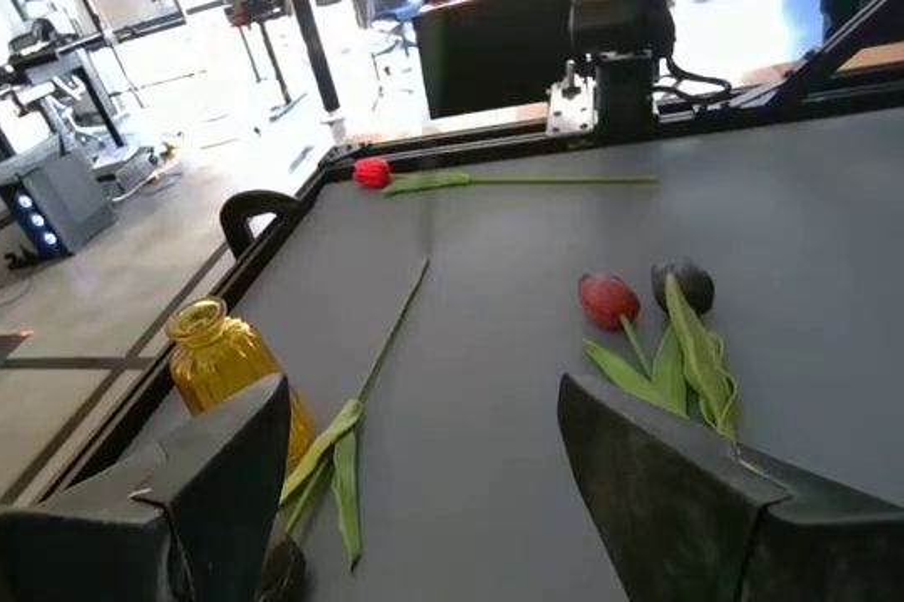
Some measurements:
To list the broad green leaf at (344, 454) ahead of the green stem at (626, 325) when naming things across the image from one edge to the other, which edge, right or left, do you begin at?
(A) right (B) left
B
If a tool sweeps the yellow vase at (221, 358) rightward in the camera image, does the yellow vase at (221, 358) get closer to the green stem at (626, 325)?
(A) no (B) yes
B
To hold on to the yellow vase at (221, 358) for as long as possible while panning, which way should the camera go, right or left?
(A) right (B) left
B
